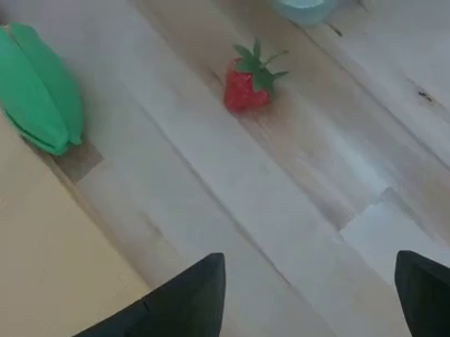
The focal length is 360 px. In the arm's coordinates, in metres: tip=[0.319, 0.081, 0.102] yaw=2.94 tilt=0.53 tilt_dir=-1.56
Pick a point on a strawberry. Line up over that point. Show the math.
Strawberry: pixel (245, 87)
Where the gripper would land: (318, 263)
Offset right in the picture ≈ -0.043 m
Offset up in the picture ≈ 0.107 m
Picture right, in the arm's axes = (cos(yaw), sin(yaw)) = (cos(2.94), sin(2.94)) = (-0.980, 0.200)
Picture up, in the arm's axes = (-sin(yaw), cos(yaw)) = (-0.200, -0.980)
Move = offset right * picture right + offset up * picture up = -0.043 * (-0.980, 0.200) + 0.107 * (-0.200, -0.980) = (0.021, -0.113) m
Goal = tip + move = (0.319, 0.081) + (0.021, -0.113) = (0.340, -0.032) m
Length of the move = sqrt(0.021^2 + (-0.113)^2) = 0.115 m
Lined up to begin with (within 0.02 m)? 0.115 >= 0.02, so no
